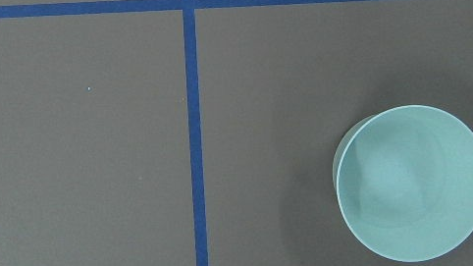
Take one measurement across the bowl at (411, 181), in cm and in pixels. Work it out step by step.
Physical size: about 12.2 cm
Opposite edges: (391, 108), (434, 258)
Size in the image = sqrt((434 - 391)^2 + (258 - 108)^2) = 156 px
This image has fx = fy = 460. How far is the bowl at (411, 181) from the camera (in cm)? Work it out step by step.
Depth = focal length * physical size / size in the image = 460 * 12.2 / 156 = 36.0 cm
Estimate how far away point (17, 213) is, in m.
0.379
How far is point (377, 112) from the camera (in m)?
0.392
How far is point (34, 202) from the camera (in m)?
0.380
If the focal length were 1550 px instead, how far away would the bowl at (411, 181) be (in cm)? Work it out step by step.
Depth = focal length * physical size / size in the image = 1550 * 12.2 / 156 = 121.2 cm
